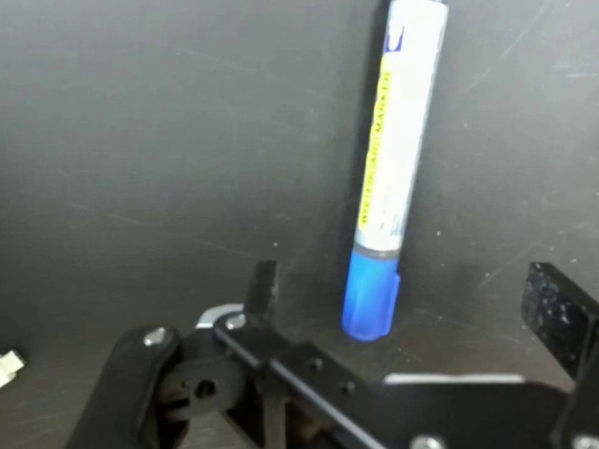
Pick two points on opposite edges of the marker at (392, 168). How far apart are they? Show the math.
Actual size ~ 1.8 cm
Edge pixels: (365, 164), (416, 173)
Size in pixels = sqrt((416 - 365)**2 + (173 - 164)**2) = 52 px
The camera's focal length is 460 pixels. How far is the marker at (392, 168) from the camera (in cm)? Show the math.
Distance from the camera = focal length * actual size / size in pixels = 460 * 1.8 / 52 = 15.9 cm
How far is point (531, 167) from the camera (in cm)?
17.9
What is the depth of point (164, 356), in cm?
10.1
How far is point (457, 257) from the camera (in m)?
0.188
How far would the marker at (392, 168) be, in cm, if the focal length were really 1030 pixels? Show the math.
Distance from the camera = focal length * actual size / size in pixels = 1030 * 1.8 / 52 = 35.7 cm
